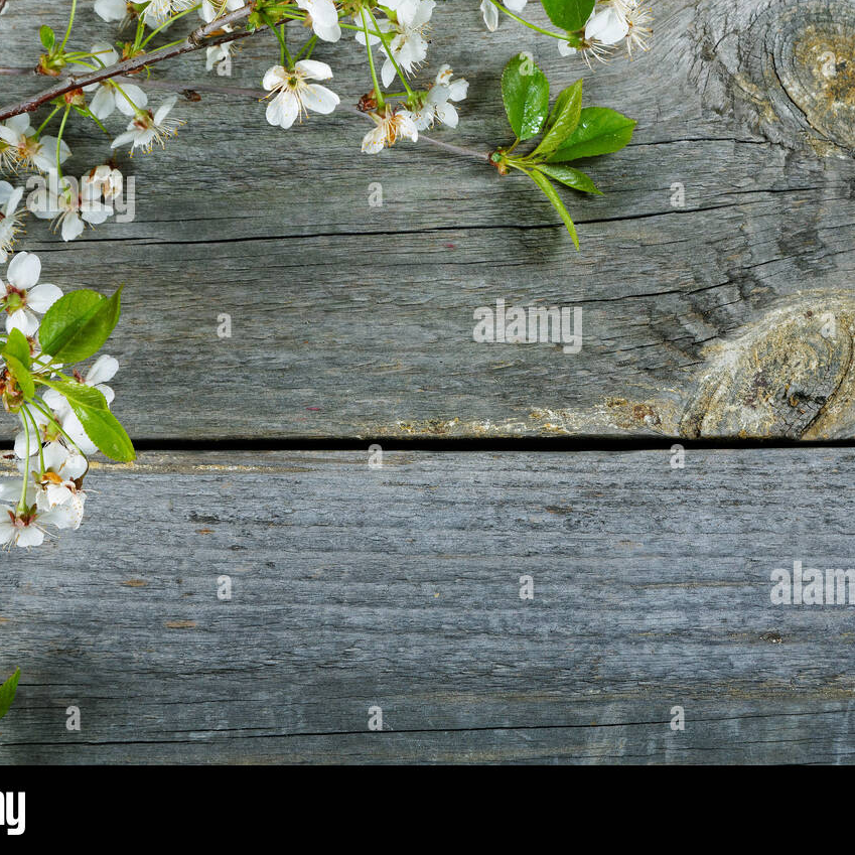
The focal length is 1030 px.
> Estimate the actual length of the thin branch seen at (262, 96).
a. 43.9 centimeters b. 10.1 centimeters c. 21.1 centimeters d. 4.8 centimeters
b
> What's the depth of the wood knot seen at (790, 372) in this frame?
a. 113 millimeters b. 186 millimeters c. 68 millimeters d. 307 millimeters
d
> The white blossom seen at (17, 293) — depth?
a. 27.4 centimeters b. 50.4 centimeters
a
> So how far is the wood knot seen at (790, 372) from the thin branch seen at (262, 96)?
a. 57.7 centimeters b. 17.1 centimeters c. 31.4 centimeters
b
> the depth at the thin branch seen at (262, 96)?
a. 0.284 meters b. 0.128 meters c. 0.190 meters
a
